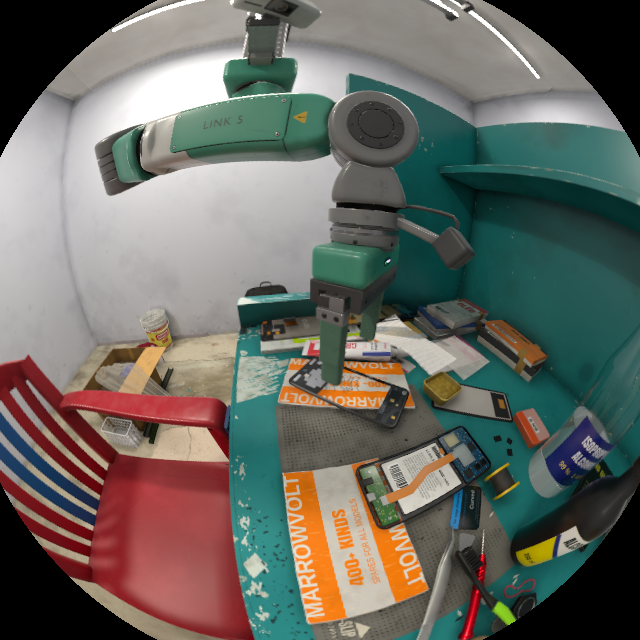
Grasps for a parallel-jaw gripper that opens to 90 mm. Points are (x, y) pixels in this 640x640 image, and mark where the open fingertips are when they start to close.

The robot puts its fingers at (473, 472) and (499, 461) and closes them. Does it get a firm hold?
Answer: No

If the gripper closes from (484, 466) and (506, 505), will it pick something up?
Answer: Yes

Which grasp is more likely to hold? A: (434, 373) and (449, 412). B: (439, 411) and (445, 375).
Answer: B

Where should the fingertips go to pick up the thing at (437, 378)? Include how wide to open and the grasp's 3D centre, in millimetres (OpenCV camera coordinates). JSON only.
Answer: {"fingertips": [[419, 400], [466, 391]], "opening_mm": 84, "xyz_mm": [175, 107, 257]}

